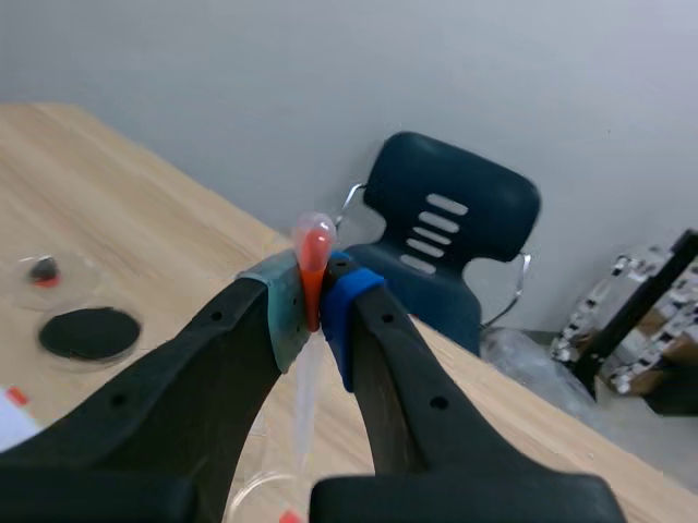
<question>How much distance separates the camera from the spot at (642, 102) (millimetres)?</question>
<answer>1151</answer>
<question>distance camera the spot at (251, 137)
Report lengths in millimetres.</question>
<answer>1134</answer>
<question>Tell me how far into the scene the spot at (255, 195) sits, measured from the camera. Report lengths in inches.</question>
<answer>48.8</answer>
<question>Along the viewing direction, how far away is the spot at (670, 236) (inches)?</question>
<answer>56.5</answer>
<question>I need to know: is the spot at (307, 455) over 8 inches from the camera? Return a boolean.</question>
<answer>true</answer>
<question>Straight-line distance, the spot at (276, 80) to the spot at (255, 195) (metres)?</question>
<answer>0.333</answer>
